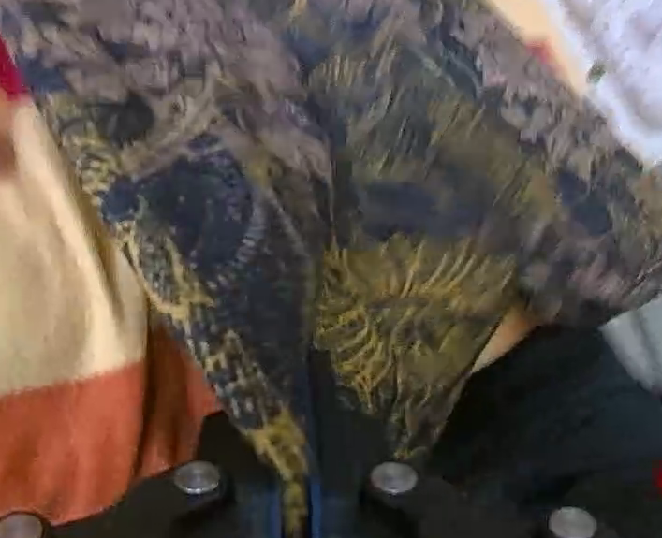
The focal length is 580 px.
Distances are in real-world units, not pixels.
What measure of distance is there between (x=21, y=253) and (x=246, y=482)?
129mm

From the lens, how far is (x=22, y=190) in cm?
17.4

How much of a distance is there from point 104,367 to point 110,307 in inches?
0.81

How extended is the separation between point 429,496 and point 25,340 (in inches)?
5.43

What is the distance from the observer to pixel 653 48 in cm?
78.2

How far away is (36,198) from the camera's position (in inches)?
6.95

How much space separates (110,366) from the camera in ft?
0.584

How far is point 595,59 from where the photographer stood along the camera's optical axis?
0.850m

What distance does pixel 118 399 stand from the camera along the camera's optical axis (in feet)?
0.579

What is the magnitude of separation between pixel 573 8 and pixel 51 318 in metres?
0.961

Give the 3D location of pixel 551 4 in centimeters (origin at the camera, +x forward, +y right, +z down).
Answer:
(87.0, 39.6, -44.9)

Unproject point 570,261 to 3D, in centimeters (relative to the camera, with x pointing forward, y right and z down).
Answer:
(31.6, 14.1, -0.2)

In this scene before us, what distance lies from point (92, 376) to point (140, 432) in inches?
1.00

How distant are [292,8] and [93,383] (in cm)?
18.9

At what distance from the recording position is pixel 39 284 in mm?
169

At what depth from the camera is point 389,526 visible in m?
0.075

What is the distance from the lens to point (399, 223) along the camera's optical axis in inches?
9.86

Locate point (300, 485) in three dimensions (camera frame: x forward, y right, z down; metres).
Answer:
(0.081, -0.004, 0.032)
